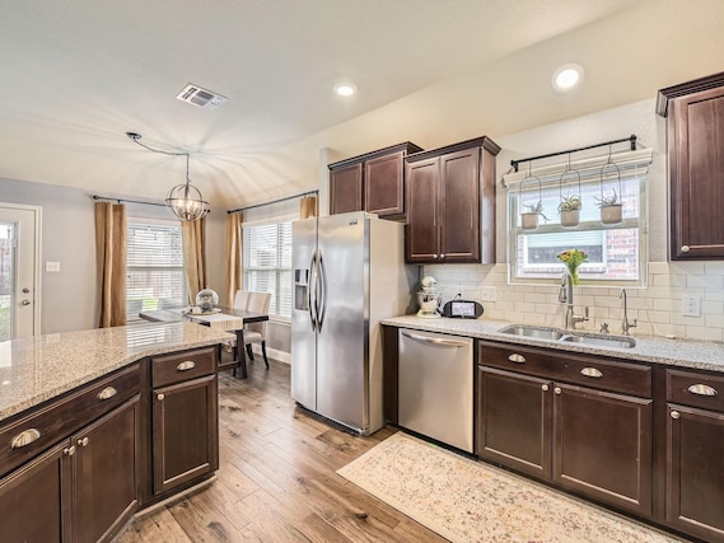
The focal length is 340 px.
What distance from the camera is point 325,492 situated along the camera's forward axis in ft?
6.85

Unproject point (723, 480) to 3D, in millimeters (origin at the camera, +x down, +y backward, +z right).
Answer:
(974, -1580, 1688)

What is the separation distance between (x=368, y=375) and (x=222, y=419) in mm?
1433

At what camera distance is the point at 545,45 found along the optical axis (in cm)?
214

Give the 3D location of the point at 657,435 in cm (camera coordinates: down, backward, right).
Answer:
(84, -174, 151)

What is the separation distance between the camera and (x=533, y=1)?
1788mm

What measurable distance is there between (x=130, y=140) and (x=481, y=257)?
381 centimetres

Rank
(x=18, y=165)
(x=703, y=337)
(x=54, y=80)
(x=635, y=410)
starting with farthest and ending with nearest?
(x=18, y=165), (x=54, y=80), (x=703, y=337), (x=635, y=410)

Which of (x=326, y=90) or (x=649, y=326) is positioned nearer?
(x=649, y=326)

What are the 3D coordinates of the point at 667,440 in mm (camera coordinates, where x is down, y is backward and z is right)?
(853, -1710, 1540)

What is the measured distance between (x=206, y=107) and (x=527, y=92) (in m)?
2.62

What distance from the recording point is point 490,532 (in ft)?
5.79

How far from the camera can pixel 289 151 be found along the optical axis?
404cm

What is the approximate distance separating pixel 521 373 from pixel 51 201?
5533 millimetres

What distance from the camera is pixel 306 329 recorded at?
10.5ft

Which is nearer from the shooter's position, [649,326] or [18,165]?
[649,326]

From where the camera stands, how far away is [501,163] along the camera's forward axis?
9.60 feet

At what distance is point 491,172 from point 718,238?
1501mm

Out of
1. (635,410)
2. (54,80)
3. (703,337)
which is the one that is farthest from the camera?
(54,80)

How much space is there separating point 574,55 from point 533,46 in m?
0.27

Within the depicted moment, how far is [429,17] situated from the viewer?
6.28 ft

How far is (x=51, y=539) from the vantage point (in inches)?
50.6

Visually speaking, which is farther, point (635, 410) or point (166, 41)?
point (166, 41)
